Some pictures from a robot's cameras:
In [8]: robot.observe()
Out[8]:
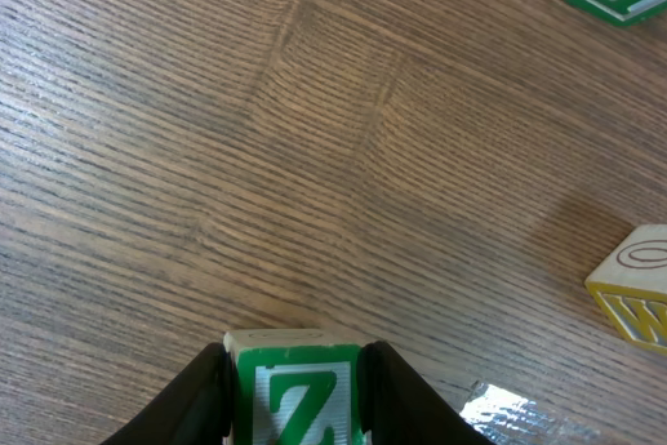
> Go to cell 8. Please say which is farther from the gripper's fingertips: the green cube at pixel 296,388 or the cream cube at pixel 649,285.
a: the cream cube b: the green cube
a: the cream cube
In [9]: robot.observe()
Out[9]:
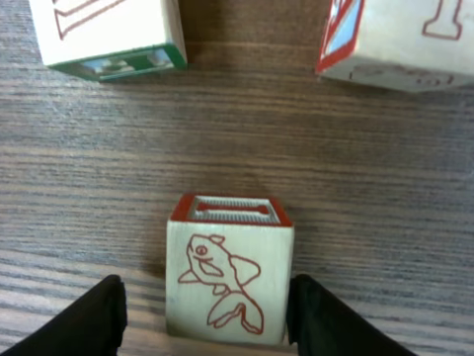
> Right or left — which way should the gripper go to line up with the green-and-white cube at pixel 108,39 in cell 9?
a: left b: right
a: left
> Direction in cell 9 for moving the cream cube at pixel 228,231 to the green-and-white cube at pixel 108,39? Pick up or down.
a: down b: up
b: up
